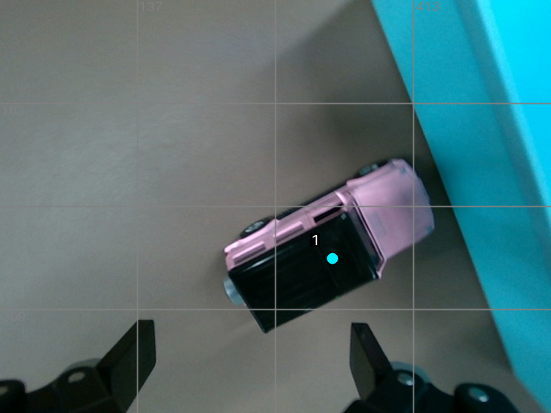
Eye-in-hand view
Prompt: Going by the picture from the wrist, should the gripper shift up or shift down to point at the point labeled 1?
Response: up

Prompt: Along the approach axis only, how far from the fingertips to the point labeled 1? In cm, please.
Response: 1.1

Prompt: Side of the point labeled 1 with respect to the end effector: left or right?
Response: right

